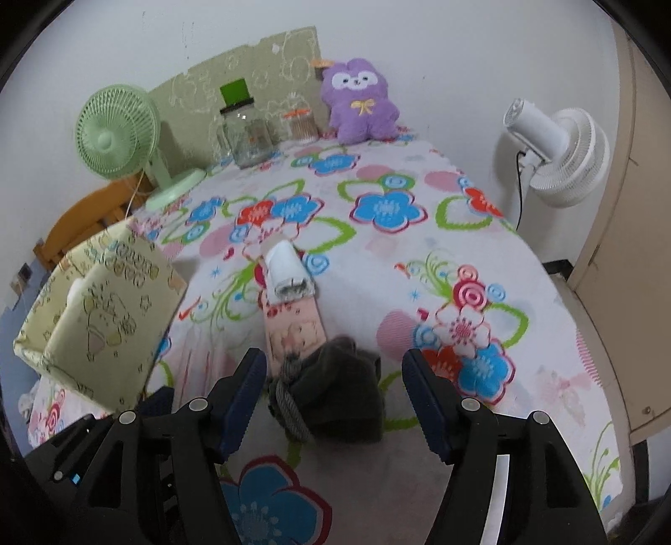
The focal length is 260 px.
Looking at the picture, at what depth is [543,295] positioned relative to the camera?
15.5cm

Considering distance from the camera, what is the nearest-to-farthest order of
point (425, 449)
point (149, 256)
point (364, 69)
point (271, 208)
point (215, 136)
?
point (425, 449) → point (149, 256) → point (271, 208) → point (364, 69) → point (215, 136)

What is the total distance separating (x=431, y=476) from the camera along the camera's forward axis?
0.102 m

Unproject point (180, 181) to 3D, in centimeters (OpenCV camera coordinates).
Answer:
(-35.7, -24.8, 49.1)

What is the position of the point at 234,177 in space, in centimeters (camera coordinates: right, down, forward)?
(-19.3, -21.4, 44.8)

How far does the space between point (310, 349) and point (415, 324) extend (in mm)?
72

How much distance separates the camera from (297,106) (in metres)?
0.495

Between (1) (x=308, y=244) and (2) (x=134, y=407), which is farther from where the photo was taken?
(1) (x=308, y=244)

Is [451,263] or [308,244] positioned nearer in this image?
[451,263]

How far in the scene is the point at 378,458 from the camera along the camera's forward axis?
0.381 ft

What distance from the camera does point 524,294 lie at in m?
0.160

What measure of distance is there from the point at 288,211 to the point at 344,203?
6.9cm

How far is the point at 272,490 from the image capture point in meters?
0.110

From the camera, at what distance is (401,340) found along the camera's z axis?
16.1 cm

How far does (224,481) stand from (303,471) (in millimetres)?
53

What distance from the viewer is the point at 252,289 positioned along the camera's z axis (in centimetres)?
22.1

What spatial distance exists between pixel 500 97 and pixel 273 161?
618 millimetres

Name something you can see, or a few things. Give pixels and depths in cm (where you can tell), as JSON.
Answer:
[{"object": "yellow fabric box", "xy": [97, 310]}, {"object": "white roll", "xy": [287, 268], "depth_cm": 18.8}, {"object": "purple plush", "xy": [361, 101], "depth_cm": 38.9}]
